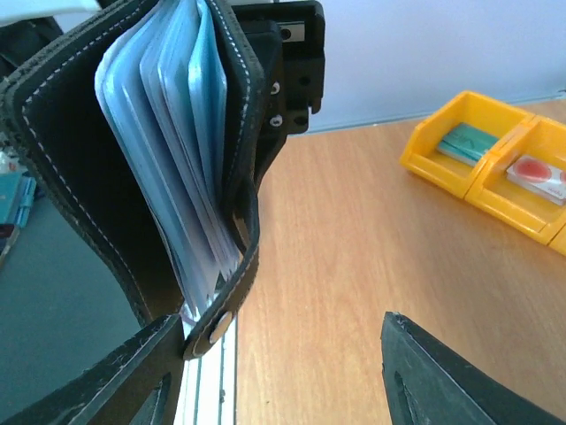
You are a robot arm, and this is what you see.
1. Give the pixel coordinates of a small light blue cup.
not in frame
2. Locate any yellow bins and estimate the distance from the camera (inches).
(451, 154), 23.7 inches
